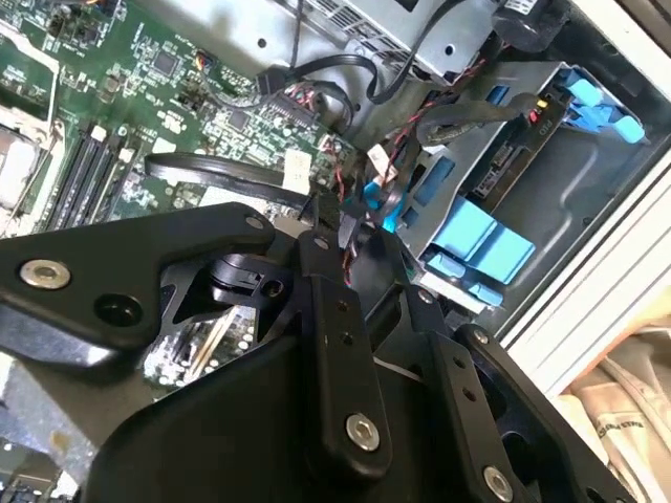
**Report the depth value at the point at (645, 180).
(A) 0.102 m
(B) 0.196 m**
B

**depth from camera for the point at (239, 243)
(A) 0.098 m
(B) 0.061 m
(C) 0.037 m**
A

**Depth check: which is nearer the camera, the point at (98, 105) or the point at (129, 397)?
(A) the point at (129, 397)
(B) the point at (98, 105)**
A

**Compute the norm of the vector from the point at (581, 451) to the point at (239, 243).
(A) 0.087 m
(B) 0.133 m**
A

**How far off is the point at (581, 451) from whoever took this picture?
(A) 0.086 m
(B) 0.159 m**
A

